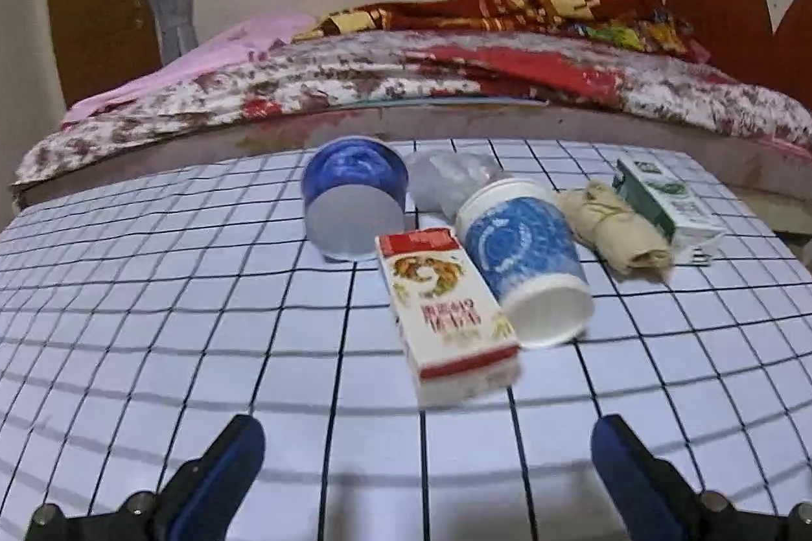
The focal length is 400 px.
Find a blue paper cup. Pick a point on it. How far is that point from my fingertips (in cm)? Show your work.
Where the fingertips would meet: at (424, 405), depth ≈ 13.1 cm
Blue paper cup: at (356, 180), depth ≈ 23.6 cm
Ahead = object depth - fingertip depth = 23.6 - 13.1 = 10.5 cm
Right of the fingertips ≈ -4.3 cm
Down from the fingertips ≈ -11.0 cm
Straight-line distance = √(ahead² + right² + down²) = √(10.5² + (-4.3)² + (-11.0)²) = 15.8 cm
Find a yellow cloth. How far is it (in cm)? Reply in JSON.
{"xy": [600, 218], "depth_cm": 26.1}
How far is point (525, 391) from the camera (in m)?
0.20
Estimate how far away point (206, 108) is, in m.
0.46
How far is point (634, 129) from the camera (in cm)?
49.7
